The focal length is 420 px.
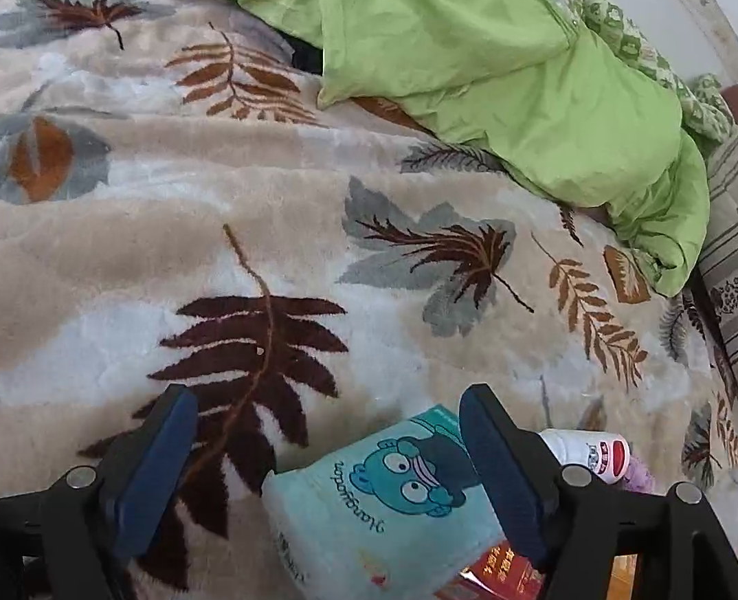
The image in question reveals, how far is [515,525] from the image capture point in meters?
0.08

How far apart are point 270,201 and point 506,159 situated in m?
0.34

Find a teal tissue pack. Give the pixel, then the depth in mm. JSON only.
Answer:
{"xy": [381, 521], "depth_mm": 100}

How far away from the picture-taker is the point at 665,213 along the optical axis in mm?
549

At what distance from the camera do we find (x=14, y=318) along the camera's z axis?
3.82 inches

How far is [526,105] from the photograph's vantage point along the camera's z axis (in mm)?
428

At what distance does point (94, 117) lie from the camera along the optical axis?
16.4cm

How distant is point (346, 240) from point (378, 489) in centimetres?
13.0

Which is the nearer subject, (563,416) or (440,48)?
(563,416)

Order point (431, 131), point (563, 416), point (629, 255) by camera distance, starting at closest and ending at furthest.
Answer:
1. point (563, 416)
2. point (431, 131)
3. point (629, 255)

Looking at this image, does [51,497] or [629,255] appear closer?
[51,497]

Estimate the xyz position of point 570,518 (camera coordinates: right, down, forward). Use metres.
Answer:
(0.039, 0.042, 0.067)

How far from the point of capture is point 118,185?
0.488ft

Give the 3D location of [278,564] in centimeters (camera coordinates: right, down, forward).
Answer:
(-2.5, 7.9, 10.6)

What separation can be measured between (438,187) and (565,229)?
0.22m

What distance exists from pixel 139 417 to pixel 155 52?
26.6 cm

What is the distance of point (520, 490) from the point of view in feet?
0.25

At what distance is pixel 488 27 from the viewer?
0.34 metres
